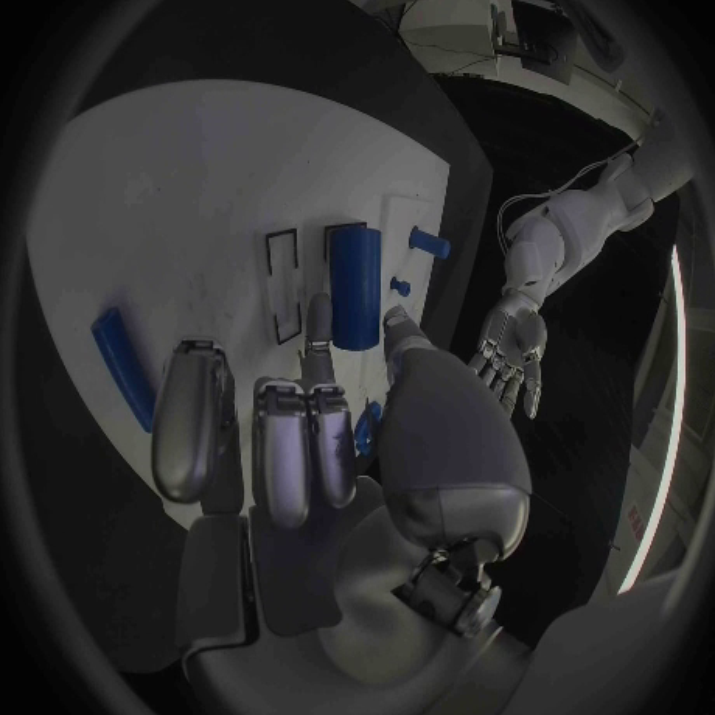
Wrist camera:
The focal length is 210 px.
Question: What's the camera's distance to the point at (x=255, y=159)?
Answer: Estimated at 3.1 inches.

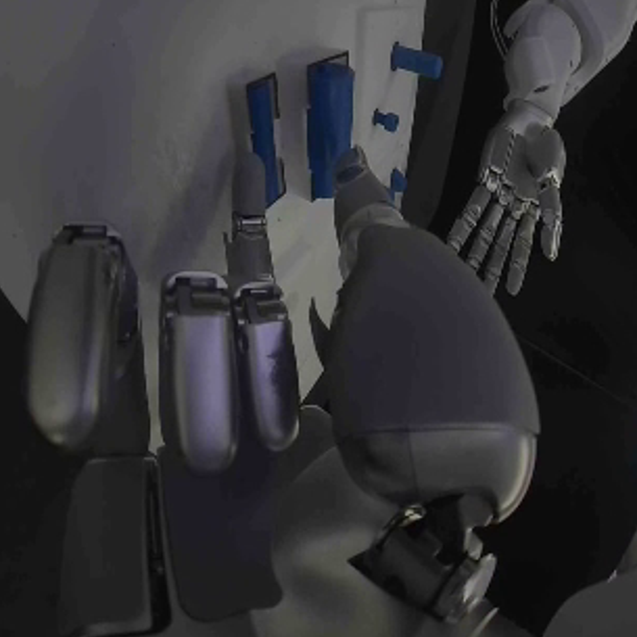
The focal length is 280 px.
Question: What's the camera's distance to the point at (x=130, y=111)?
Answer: Estimated at 2.9 inches.

